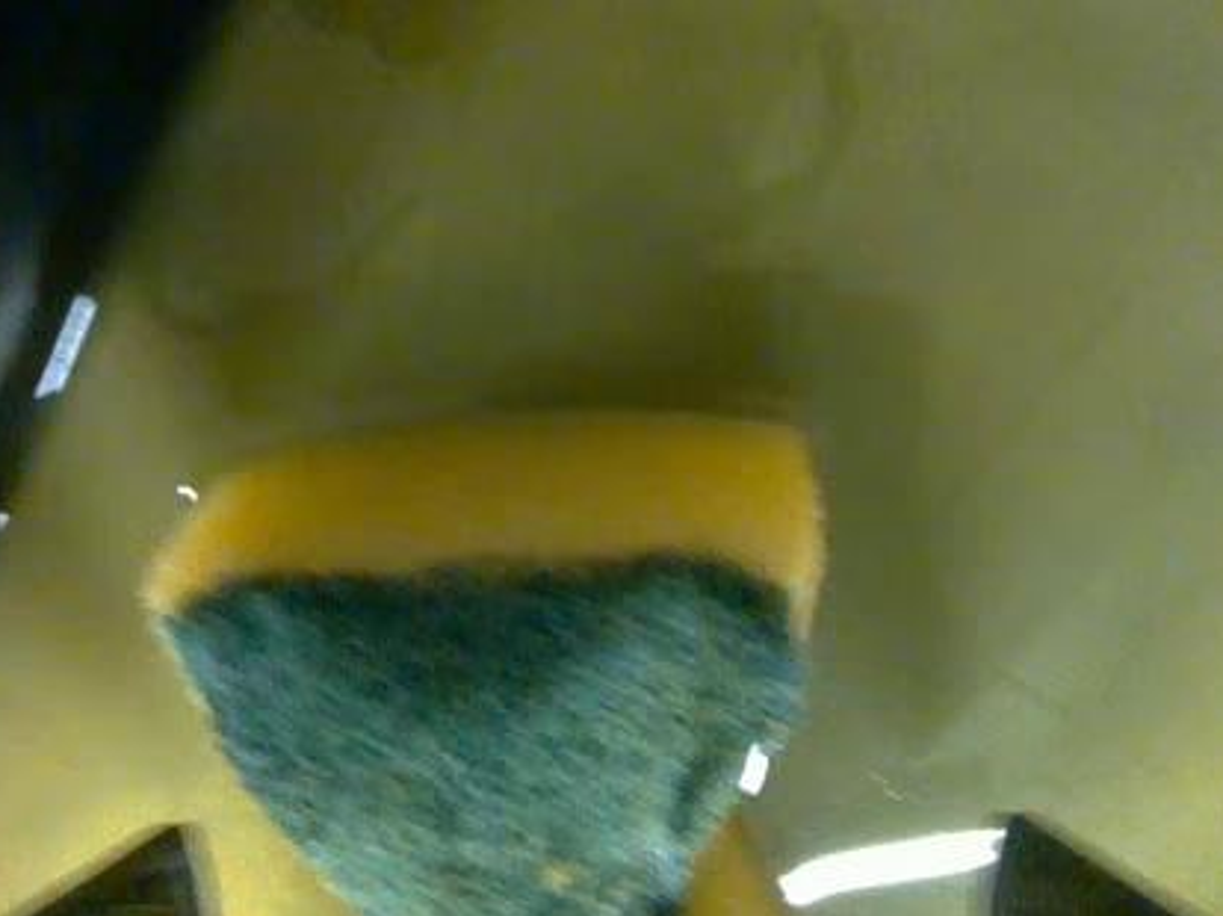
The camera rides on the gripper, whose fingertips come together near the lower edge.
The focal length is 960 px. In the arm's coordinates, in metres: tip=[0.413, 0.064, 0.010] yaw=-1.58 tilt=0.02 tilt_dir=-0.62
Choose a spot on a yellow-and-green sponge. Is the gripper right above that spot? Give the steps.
Yellow-and-green sponge: pixel (497, 681)
Where the gripper would land: (592, 774)
Error right in the image ≈ -0.007 m
Error up in the image ≈ 0.027 m
Image right, in the arm's axes = (cos(yaw), sin(yaw)) = (cos(-1.58), sin(-1.58)) = (-0.009, -1.000)
Image up, in the arm's axes = (-sin(yaw), cos(yaw)) = (1.000, -0.009)
Move = error right × image right + error up × image up = -0.007 × (-0.009, -1.000) + 0.027 × (1.000, -0.009) = (0.027, 0.007) m
Goal = tip + move = (0.413, 0.064) + (0.027, 0.007) = (0.440, 0.071) m
Distance to move = √(0.027² + 0.007²) = 0.028 m
Lined up (within 0.02 m)? 0.028 ≥ 0.02, so no
